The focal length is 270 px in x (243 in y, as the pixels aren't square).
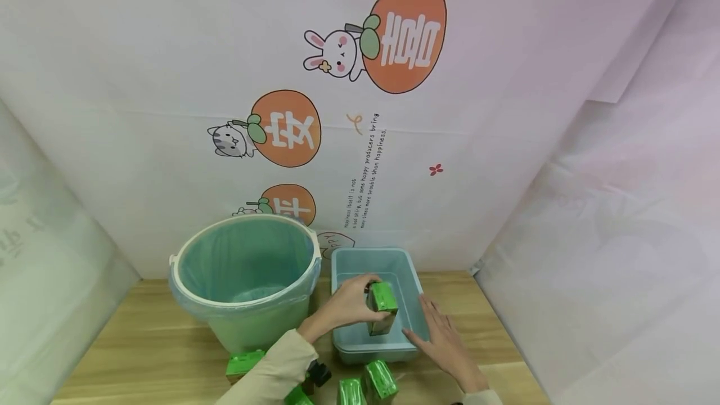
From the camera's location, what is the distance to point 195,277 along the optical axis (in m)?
0.524

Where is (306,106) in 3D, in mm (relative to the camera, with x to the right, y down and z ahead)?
(-79, -179, 452)

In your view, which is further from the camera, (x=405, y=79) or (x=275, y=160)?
(x=275, y=160)

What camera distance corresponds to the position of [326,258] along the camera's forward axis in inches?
30.11

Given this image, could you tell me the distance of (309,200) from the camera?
23.92 inches

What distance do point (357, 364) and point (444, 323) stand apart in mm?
217

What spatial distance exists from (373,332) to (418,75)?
0.532 meters

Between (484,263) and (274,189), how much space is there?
2.331ft

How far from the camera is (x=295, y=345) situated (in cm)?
40.8

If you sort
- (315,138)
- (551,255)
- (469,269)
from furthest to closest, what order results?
(469,269)
(551,255)
(315,138)

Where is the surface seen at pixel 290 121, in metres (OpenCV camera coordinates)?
(-0.110, -0.158, 0.471)

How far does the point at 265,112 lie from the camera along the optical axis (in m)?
0.459

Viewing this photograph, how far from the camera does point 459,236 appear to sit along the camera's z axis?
0.776 meters

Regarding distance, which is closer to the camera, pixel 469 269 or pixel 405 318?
pixel 405 318

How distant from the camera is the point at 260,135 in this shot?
485mm

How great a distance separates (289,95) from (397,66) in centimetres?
18.1

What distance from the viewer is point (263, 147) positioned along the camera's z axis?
50.2cm

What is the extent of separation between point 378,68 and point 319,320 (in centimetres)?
46.1

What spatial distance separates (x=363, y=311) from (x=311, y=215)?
0.271 metres

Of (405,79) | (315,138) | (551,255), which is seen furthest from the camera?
(551,255)

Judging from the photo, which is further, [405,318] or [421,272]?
[421,272]

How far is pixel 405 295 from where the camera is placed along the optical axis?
72.0 centimetres

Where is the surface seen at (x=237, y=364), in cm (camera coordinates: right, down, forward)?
(-21.3, 33.4, 49.3)
